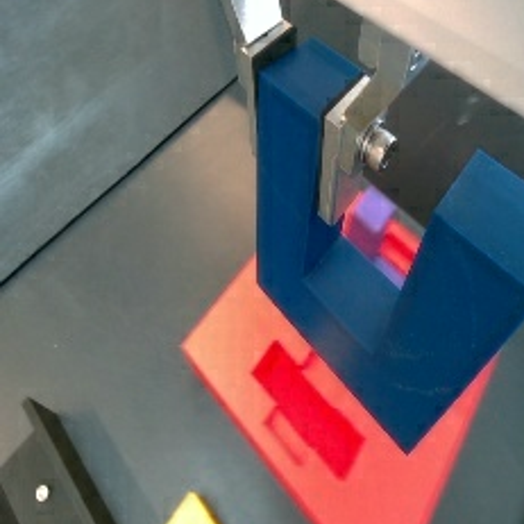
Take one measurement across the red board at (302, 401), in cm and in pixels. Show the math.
Real size ≈ 24.7 cm
Edges: (185, 351), (451, 466)
Apparent size = √((451 - 185)² + (466 - 351)²) = 290 px
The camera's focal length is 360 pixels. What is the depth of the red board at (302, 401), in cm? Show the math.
Distance from the camera = focal length × real size / apparent size = 360 × 24.7 / 290 = 30.7 cm
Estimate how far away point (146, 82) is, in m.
0.49
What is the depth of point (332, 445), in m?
0.30
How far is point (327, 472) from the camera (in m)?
0.29
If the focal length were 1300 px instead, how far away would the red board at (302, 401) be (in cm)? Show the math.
Distance from the camera = focal length × real size / apparent size = 1300 × 24.7 / 290 = 110.7 cm
